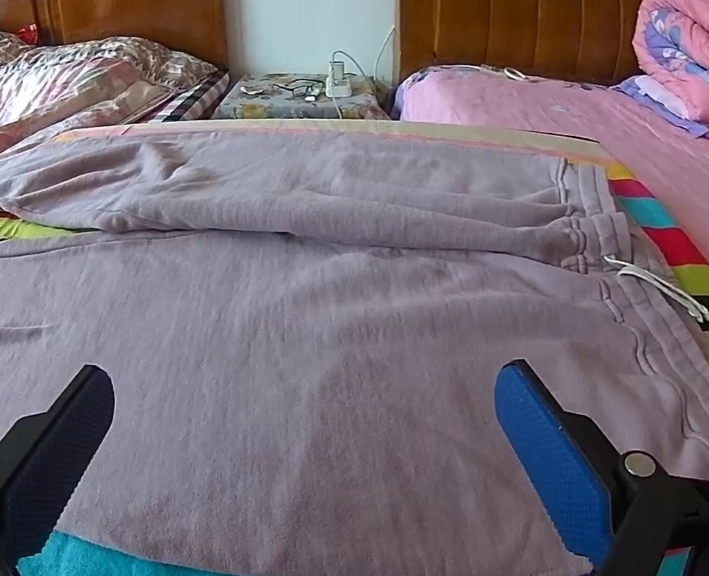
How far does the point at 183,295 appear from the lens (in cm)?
30.9

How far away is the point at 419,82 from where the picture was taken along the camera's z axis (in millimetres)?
1233

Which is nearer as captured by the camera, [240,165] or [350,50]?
[240,165]

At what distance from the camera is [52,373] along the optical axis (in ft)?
0.806

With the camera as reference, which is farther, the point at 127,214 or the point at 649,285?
the point at 127,214

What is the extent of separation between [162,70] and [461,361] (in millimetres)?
1450

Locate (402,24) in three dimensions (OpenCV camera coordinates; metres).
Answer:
(0.176, -0.859, 1.326)

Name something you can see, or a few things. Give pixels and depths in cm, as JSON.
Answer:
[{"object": "thicker waistband", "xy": [667, 344], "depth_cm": 26.9}]

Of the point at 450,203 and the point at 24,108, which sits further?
the point at 24,108

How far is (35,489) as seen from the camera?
0.064 meters

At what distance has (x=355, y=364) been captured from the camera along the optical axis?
0.884 feet

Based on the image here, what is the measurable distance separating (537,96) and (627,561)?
1314 mm

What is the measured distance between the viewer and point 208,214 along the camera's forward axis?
0.352m

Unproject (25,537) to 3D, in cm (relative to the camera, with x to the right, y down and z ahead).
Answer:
(-5.7, 4.8, 5.8)

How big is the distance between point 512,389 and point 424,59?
149.7cm

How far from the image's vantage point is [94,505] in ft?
0.618

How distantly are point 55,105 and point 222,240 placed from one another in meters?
1.035

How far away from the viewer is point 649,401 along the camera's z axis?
234 millimetres
